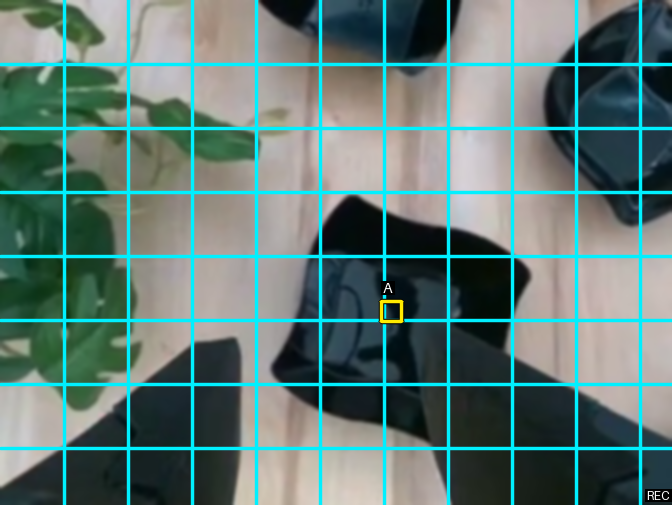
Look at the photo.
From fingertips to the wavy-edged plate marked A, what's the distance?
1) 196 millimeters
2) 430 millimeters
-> 1
